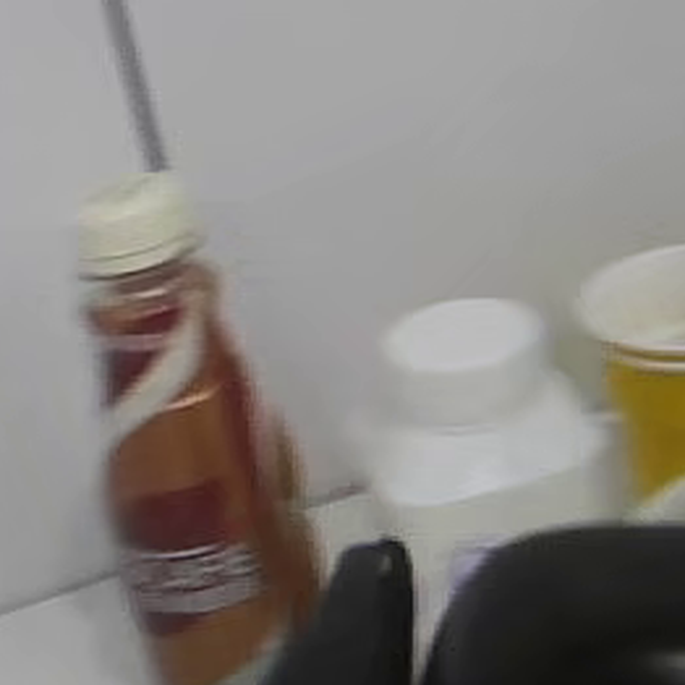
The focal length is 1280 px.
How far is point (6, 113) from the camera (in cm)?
40.2
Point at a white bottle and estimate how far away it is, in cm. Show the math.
Position in the image: (492, 456)
Opposite edges: (376, 493), (599, 426)
Apparent size = √((599 - 376)² + (493 - 426)²) = 233 px
True size ≈ 5.8 cm
Distance = focal length · true size / apparent size = 1280 · 5.8 / 233 = 31.9 cm
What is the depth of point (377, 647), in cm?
9.6
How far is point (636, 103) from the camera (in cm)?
47.8
